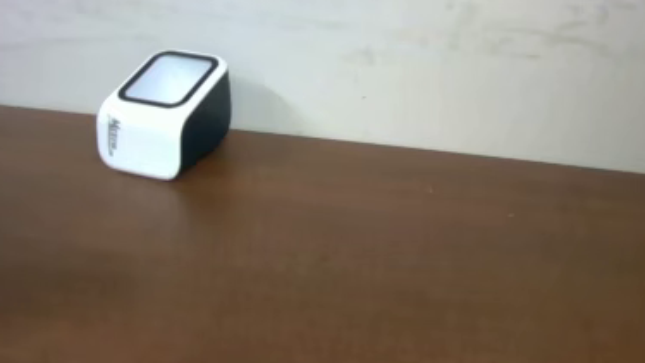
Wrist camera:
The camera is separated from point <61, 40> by 65.8 centimeters.
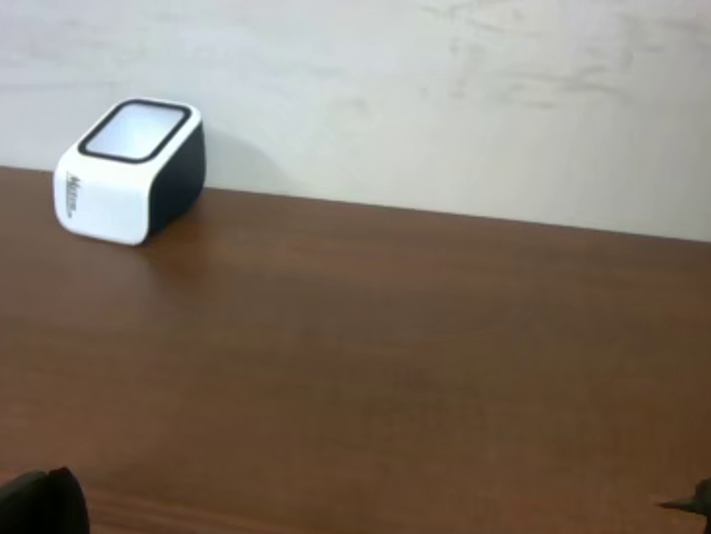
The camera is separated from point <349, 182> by 62.4 centimeters.
